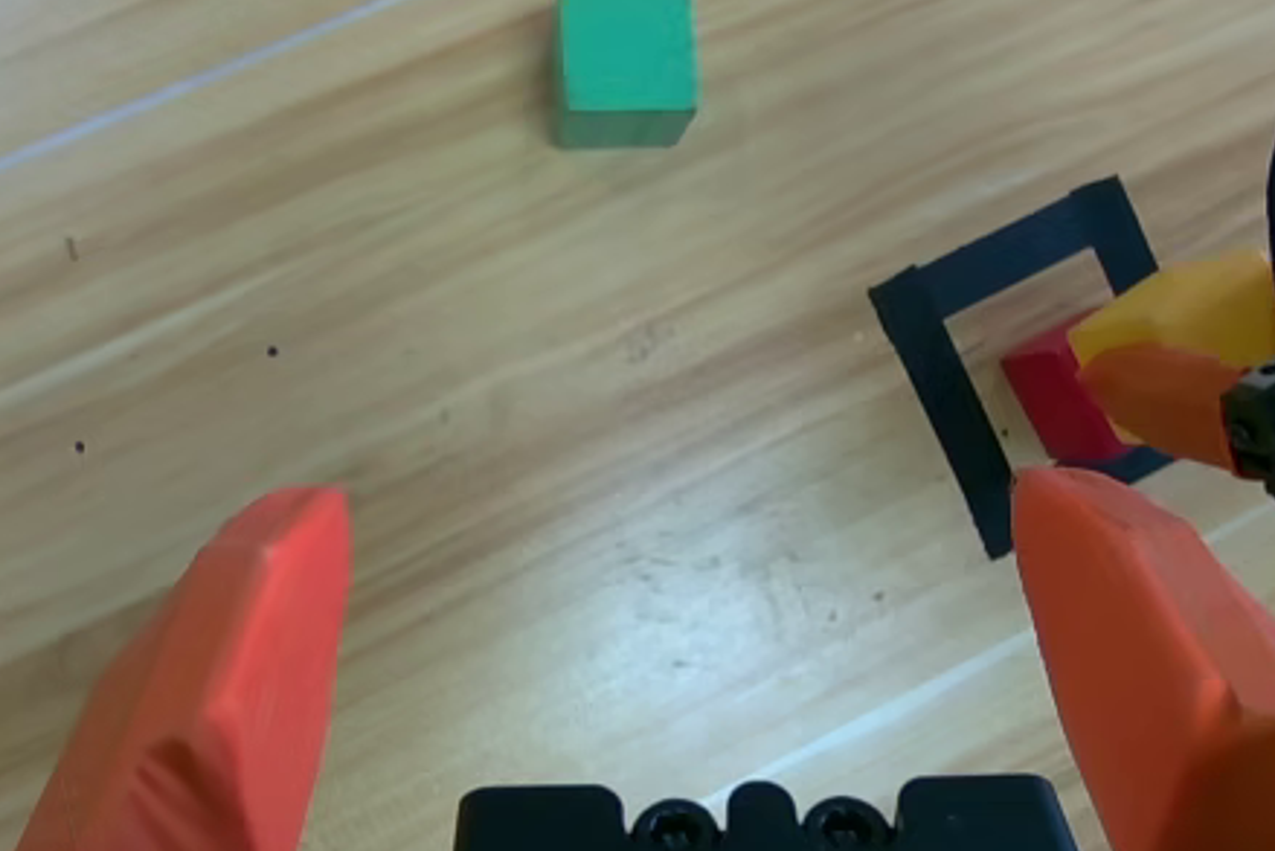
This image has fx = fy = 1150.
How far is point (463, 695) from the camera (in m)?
0.373
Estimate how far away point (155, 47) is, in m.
0.365
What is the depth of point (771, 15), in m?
0.390
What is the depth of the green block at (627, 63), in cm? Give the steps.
Actual size ~ 4.2 cm
Edges: (556, 63), (695, 63)
Size in the image = 695 - 556 = 139 px
Depth = focal length * actual size / size in the image = 1150 * 4.2 / 139 = 34.7 cm
